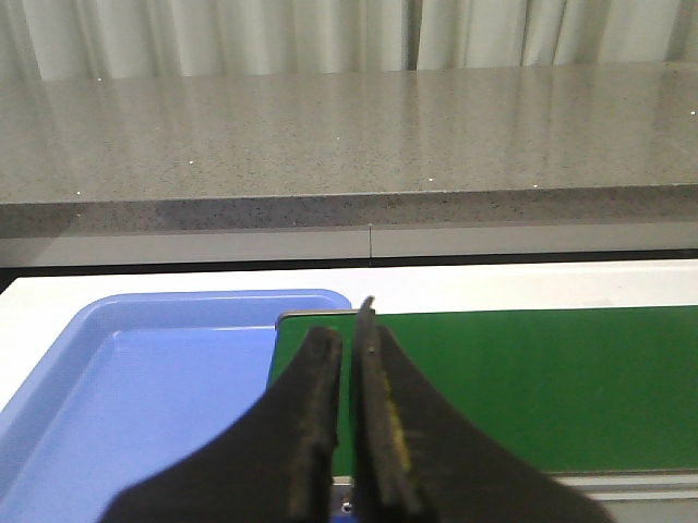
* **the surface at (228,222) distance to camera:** 0.600 meters
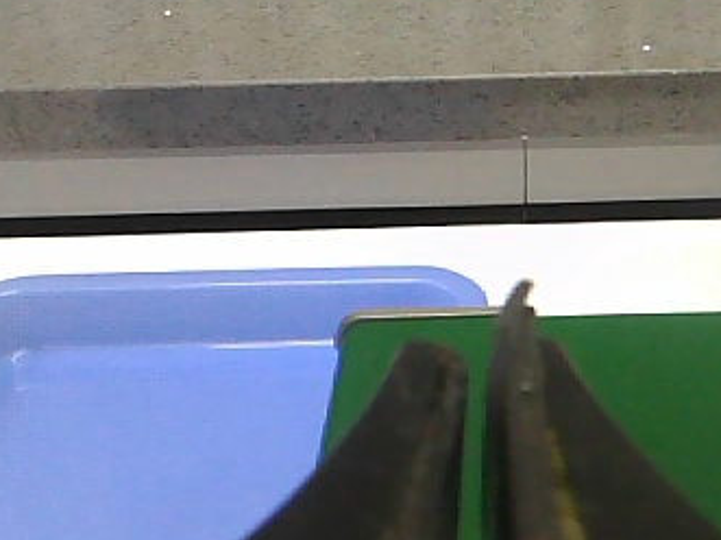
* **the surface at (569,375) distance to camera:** 0.099 meters
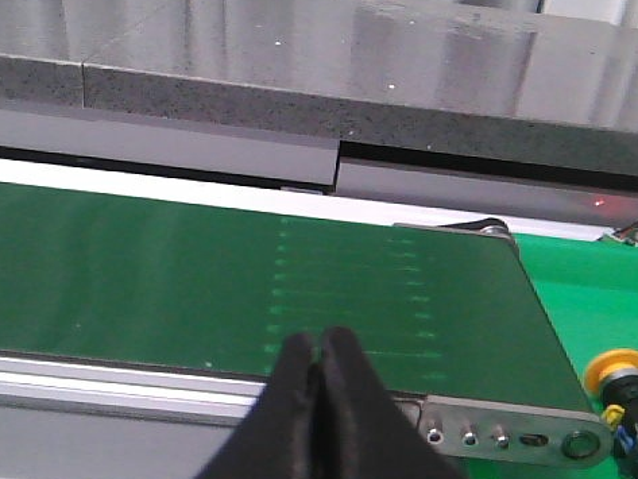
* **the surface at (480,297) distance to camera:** 0.356 meters
